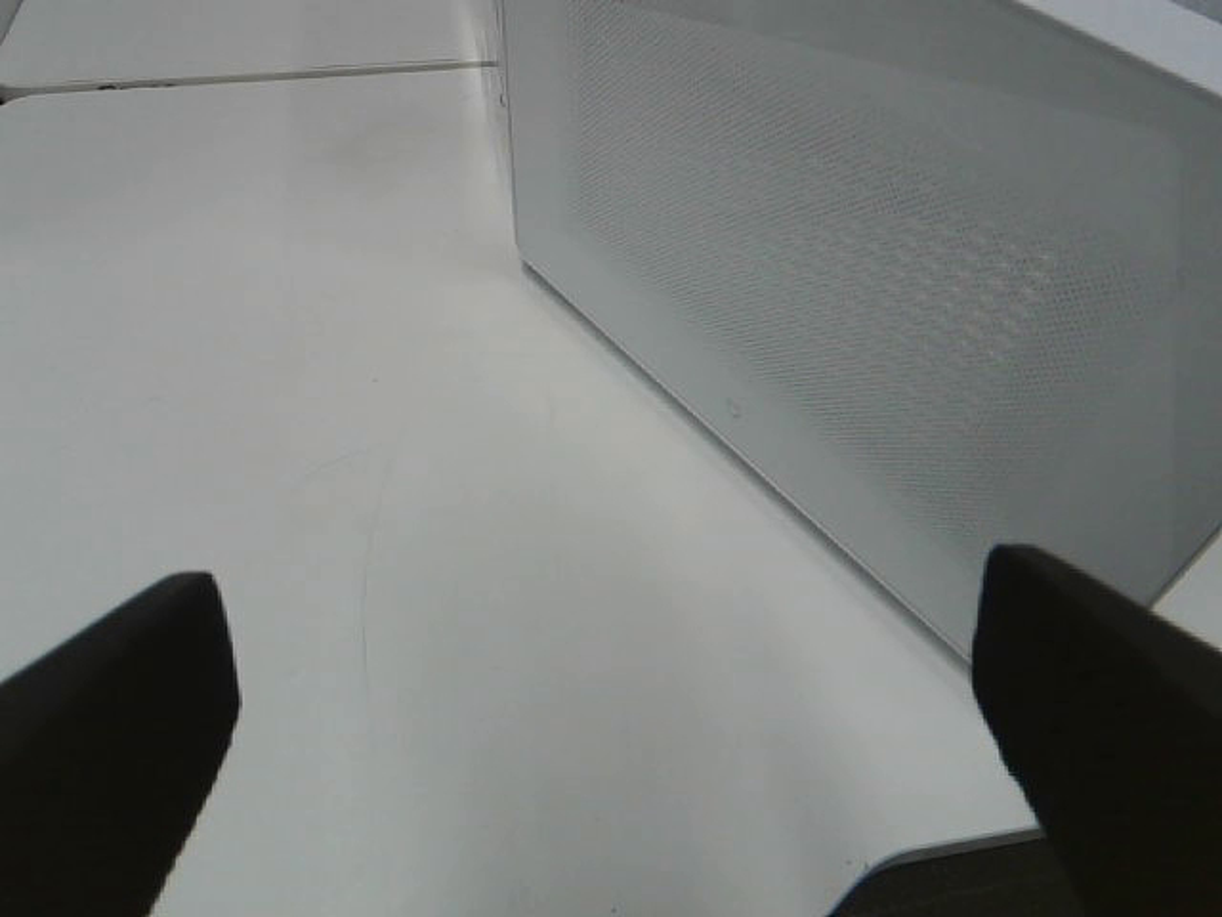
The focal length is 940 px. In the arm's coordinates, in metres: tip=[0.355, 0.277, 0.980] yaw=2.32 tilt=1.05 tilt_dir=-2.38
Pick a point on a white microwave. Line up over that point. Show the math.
White microwave: at (902, 237)
Going straight down, the gripper lands: below the picture
Error right in the picture ≈ 0.091 m
Error up in the picture ≈ 0.172 m
Picture right, in the arm's axes = (cos(yaw), sin(yaw)) = (cos(2.32), sin(2.32)) = (-0.681, 0.732)
Picture up, in the arm's axes = (-sin(yaw), cos(yaw)) = (-0.732, -0.681)
Move = error right × picture right + error up × picture up = 0.091 × (-0.681, 0.732) + 0.172 × (-0.732, -0.681) = (-0.188, -0.051) m
New position = tip + move = (0.355, 0.277) + (-0.188, -0.051) = (0.167, 0.226) m
Distance to move = √((-0.188)² + (-0.051)²) = 0.195 m
Lined up before the move (within 0.02 m)? 0.195 ≥ 0.02, so no
